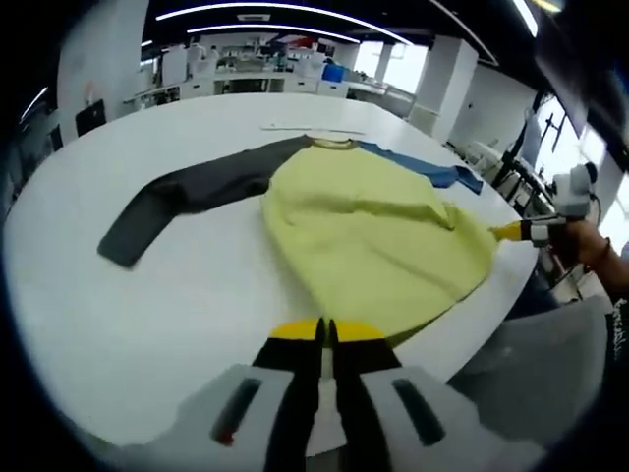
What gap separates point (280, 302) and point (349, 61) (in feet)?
25.80

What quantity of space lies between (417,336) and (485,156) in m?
2.36

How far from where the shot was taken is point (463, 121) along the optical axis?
145.08 inches

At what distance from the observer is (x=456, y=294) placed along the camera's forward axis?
212 mm

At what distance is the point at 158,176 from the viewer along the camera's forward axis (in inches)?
10.62

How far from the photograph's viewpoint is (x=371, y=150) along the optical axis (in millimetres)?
458

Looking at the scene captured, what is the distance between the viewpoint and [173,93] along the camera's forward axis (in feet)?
5.22

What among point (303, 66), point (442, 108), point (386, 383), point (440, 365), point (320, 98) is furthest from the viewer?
point (442, 108)

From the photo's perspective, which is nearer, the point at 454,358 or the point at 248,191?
the point at 454,358

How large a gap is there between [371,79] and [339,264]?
616.6 centimetres

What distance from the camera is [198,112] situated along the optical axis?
0.54 metres

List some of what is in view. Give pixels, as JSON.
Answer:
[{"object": "white table", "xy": [147, 324]}]

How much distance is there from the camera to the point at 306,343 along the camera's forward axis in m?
0.08

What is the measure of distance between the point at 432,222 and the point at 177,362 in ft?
1.21

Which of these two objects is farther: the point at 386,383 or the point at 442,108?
the point at 442,108

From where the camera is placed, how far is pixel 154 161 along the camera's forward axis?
11.77 inches

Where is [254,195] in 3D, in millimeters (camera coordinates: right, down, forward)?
(-97, -51, 276)

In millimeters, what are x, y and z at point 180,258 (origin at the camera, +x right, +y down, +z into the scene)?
(-155, 28, 184)
